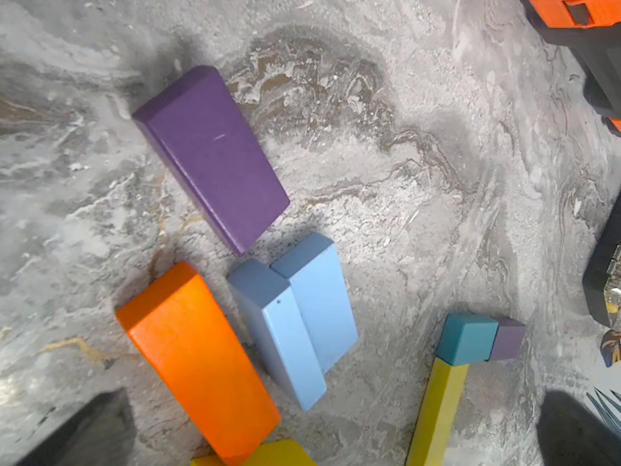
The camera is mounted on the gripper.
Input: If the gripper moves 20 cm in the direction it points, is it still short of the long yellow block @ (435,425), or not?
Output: no
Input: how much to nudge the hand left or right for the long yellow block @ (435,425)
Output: 7 cm right to line up with the long yellow block @ (435,425).
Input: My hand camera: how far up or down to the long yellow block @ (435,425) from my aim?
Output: 20 cm down in the wrist view.
